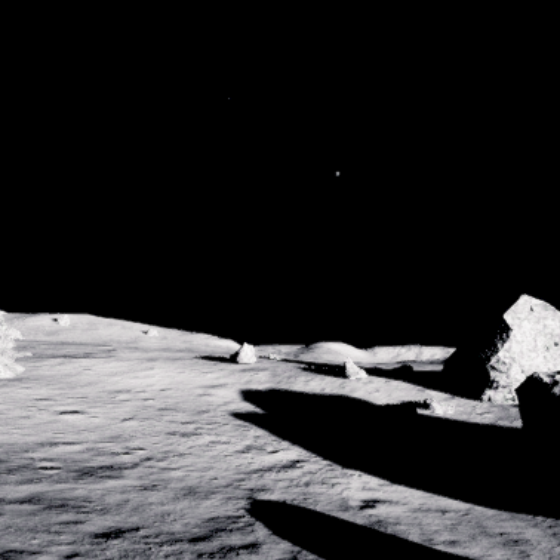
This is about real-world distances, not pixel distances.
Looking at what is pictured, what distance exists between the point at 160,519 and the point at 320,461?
11010 millimetres

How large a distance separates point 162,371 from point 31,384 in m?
9.77

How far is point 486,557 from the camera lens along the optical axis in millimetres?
11409

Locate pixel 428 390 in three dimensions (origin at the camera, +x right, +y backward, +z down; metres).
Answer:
(10.80, -35.90, 8.53)

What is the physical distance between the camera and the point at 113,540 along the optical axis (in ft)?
29.7

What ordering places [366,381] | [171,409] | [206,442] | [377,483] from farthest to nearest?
1. [366,381]
2. [171,409]
3. [206,442]
4. [377,483]

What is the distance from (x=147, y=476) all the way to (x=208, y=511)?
354cm

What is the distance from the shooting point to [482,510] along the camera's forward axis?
16.2m

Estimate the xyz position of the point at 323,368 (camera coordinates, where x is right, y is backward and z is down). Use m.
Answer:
(3.65, -41.74, 8.12)

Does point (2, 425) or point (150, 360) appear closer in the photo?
point (2, 425)

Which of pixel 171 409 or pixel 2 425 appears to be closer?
pixel 2 425

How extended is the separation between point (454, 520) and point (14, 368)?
28.8 metres

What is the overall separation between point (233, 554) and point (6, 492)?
650cm

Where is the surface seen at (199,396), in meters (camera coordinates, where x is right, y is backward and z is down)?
(-5.35, -29.80, 7.80)

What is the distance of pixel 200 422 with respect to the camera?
78.8 ft

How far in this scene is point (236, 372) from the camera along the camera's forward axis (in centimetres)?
3658

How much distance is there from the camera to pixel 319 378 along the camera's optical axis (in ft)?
121

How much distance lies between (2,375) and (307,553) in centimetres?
2617

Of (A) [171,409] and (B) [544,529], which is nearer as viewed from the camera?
(B) [544,529]

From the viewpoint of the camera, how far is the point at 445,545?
12003mm

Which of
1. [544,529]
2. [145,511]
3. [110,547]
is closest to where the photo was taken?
[110,547]

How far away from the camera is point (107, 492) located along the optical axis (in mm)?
12334

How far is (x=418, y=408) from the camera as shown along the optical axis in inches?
1276
